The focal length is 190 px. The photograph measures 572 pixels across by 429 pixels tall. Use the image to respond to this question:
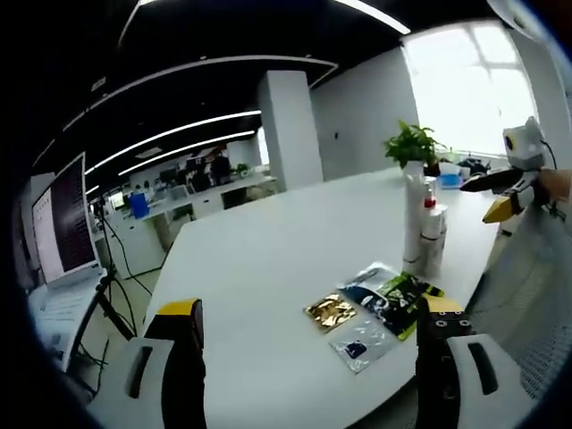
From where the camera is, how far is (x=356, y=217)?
614 mm

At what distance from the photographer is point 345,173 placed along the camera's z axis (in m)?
3.372

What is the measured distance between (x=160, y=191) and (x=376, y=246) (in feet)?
17.064

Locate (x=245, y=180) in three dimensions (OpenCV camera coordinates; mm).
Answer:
(-1012, -678, 3074)

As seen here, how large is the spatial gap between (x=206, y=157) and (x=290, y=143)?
2.731 metres

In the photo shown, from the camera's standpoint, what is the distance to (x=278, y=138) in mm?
2640

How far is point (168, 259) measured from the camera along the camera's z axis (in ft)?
1.750

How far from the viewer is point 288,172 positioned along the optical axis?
2843 millimetres

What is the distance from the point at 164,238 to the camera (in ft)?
7.638

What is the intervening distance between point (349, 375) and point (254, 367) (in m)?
0.120

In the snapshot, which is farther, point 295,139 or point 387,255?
point 295,139

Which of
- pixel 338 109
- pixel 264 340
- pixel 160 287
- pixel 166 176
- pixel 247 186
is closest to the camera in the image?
pixel 264 340

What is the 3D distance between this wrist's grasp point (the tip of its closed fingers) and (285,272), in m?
0.278

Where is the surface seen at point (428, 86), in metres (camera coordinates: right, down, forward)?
(1.589, -1.716, 1.576)

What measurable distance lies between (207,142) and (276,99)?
315.5 centimetres

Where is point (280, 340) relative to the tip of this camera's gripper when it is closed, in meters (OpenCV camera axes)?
(-0.032, 0.119, 0.101)

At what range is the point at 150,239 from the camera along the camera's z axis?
1869mm

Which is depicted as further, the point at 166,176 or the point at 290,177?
the point at 166,176

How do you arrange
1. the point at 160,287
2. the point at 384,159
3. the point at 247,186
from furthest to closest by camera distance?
1. the point at 384,159
2. the point at 247,186
3. the point at 160,287

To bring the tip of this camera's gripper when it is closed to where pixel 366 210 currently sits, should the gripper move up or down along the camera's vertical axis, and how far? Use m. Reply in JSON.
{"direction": "up", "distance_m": 0.085}

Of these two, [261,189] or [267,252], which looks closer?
[267,252]

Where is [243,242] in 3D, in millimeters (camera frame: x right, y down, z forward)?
(-194, 72, 577)

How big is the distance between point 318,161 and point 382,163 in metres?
1.043

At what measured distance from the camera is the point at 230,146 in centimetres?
478.4

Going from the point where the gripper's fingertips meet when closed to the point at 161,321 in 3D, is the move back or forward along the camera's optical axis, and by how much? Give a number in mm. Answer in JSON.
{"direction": "back", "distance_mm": 59}

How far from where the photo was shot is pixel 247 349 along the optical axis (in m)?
0.212

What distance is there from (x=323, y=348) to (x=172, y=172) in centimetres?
525.2
